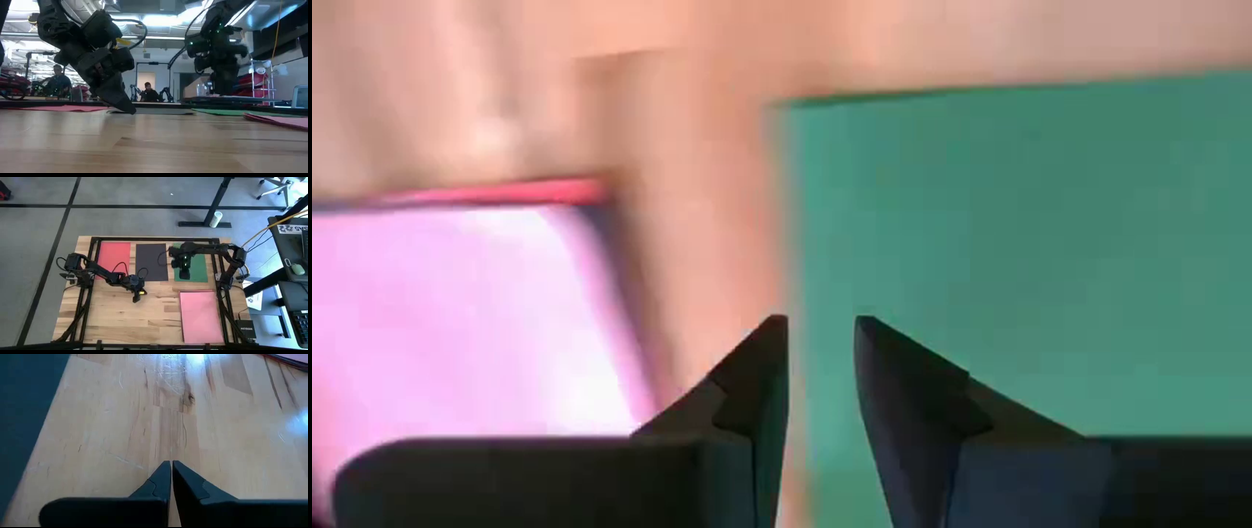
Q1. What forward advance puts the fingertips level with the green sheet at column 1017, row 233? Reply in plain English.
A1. Roughly 4.3 centimetres.

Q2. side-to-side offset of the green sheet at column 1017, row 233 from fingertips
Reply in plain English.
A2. 6.2 centimetres to the right, roughly.

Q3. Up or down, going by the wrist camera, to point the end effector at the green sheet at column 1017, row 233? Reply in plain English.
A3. Looks like up.

